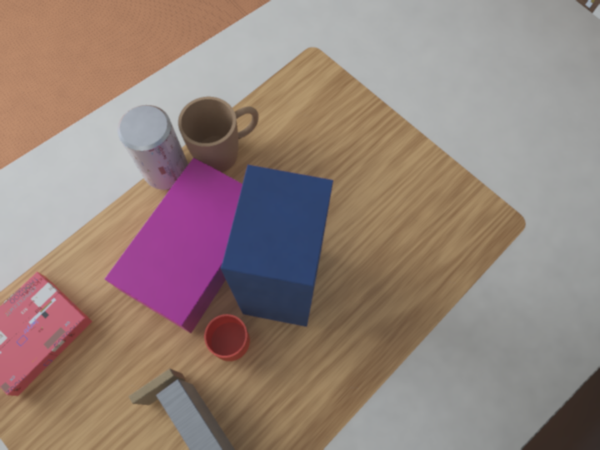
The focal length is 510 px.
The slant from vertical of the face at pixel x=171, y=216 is 90°.
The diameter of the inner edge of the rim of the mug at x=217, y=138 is 2.7 in.
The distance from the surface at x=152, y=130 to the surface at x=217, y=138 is 5.6 in.
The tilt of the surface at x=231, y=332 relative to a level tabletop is 0°.
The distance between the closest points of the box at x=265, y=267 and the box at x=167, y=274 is 0.4 in.
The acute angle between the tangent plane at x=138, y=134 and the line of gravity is 90°.
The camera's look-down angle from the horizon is 69°.
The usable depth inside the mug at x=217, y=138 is 3.3 in.
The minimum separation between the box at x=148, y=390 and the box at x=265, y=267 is 4.1 in.
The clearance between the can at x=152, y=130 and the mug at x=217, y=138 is 0.2 in.
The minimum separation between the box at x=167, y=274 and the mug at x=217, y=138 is 0.2 in.
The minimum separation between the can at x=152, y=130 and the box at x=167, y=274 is 0.7 in.
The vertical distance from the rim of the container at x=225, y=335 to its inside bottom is 1.7 in.
